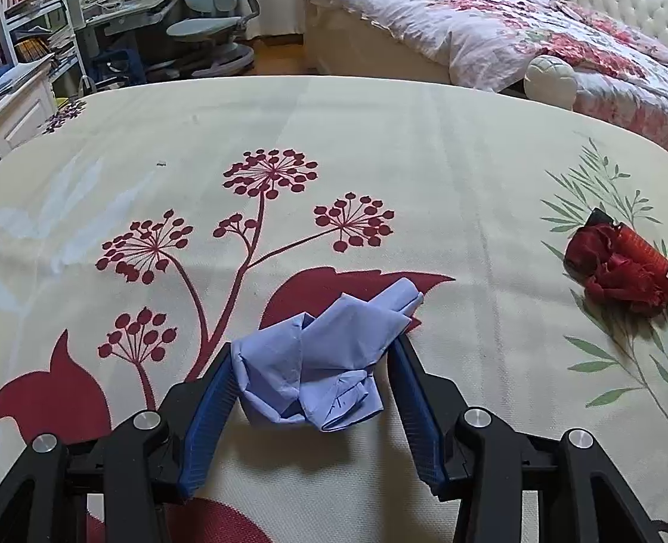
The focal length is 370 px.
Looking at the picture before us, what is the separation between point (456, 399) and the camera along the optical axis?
0.087 metres

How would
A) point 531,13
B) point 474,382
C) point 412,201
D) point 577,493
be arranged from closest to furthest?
1. point 577,493
2. point 474,382
3. point 412,201
4. point 531,13

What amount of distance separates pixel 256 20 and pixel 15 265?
108.20 inches

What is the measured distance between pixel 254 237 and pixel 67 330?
105mm

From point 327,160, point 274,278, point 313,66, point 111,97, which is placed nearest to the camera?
point 274,278

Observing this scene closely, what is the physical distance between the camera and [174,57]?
82.04 inches

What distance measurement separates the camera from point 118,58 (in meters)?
1.386

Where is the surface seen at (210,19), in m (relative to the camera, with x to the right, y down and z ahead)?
(-0.735, -1.547, 1.765)

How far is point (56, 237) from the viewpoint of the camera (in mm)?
176

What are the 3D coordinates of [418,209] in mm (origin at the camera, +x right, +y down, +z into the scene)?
(46, -33, 192)

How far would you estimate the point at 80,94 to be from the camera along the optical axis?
1.149m

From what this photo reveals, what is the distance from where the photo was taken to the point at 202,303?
151mm

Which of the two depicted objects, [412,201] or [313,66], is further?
[313,66]

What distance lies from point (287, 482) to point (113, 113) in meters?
0.355

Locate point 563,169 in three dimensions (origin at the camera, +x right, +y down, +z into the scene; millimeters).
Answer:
(174, -74, 228)

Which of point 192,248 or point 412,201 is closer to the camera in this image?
point 192,248

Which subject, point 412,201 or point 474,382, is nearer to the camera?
point 474,382

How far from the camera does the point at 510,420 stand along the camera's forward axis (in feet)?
0.388

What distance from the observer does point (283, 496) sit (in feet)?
0.336

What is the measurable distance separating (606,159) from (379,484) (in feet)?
1.034

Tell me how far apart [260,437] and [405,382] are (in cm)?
5.5

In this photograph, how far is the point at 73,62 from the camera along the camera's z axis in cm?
119.8

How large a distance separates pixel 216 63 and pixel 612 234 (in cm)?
235.5
